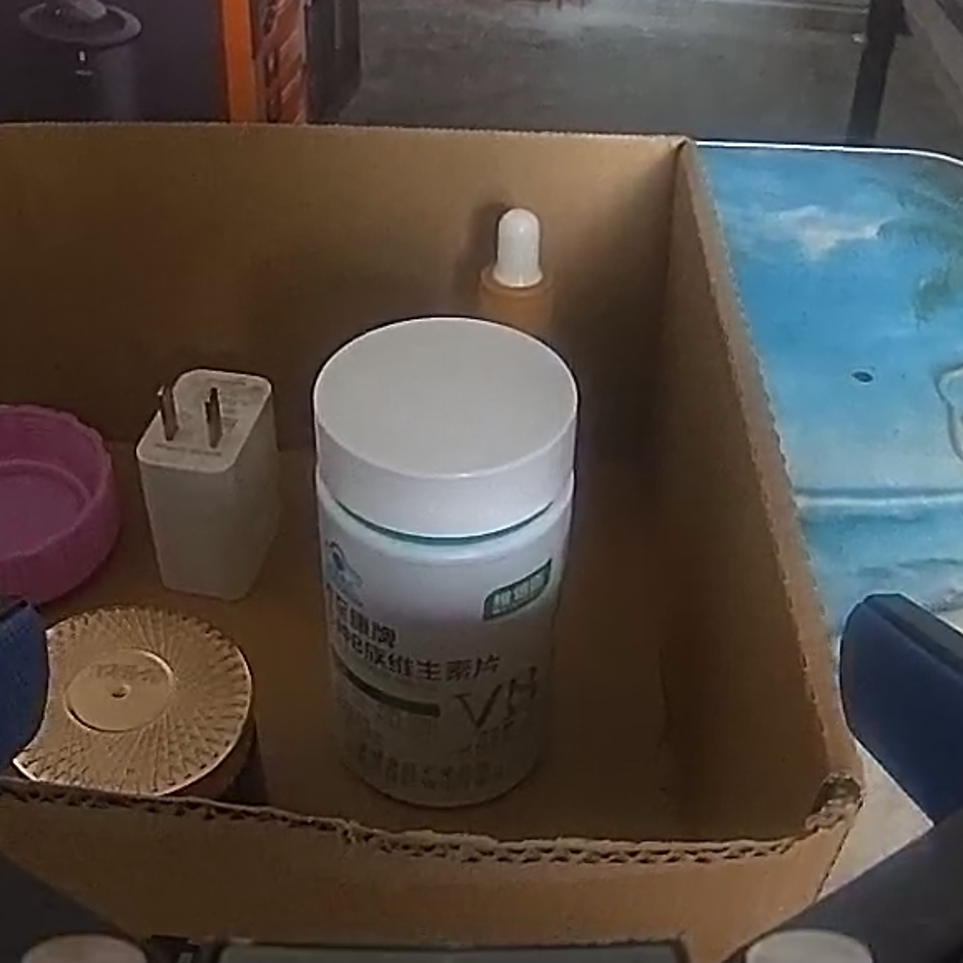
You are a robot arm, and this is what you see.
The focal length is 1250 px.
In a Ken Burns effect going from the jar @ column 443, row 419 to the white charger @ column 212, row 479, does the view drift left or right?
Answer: left
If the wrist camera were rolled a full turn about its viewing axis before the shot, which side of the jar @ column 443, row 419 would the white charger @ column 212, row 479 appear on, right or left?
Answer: left
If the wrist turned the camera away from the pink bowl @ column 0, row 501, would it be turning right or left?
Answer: right
